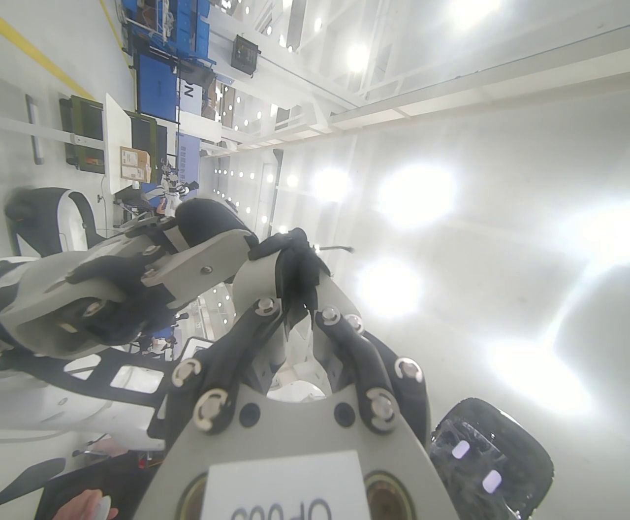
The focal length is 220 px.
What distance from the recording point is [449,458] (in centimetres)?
40.6

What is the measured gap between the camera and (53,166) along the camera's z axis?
2044 mm

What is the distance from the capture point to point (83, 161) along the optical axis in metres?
2.391

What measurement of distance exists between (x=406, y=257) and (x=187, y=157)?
596.6 cm

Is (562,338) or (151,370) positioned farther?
(562,338)

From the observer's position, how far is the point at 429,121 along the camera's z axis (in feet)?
15.169

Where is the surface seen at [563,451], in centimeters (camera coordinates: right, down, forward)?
(373.2, 276.8, 314.0)

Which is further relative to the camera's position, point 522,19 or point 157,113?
point 157,113

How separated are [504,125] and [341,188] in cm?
314.9

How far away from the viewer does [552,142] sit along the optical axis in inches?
136.24

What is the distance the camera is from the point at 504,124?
154.08 inches

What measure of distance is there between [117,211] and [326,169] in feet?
15.410

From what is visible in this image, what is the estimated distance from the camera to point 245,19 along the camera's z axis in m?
4.998

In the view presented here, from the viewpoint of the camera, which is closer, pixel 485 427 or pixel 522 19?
pixel 485 427

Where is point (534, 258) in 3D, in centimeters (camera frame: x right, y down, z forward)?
(375.7, 0.8, 357.2)

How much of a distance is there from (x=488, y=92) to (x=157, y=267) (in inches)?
231.73

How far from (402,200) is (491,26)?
304.7 centimetres

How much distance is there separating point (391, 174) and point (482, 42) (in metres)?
2.471

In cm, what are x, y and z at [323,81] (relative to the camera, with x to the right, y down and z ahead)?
(49.5, -426.7, 529.7)

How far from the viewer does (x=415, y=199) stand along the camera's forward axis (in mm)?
4649

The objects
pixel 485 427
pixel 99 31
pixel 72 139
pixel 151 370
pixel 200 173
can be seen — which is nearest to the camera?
pixel 151 370

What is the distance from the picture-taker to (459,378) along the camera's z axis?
4.132 metres

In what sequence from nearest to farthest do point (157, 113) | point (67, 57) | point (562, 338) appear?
point (67, 57)
point (562, 338)
point (157, 113)
